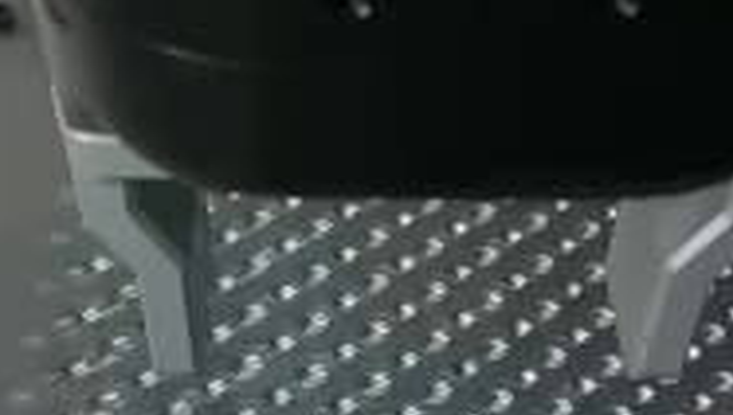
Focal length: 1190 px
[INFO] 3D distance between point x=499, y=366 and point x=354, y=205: 0.077 m
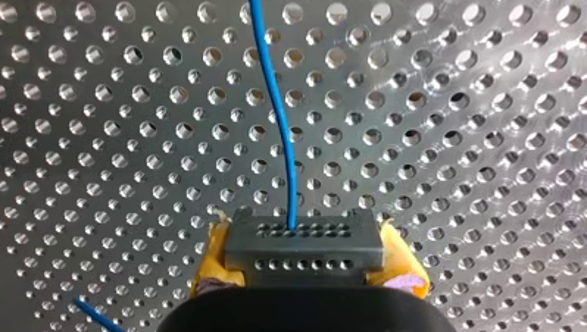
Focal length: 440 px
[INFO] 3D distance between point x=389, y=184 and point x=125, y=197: 0.155 m
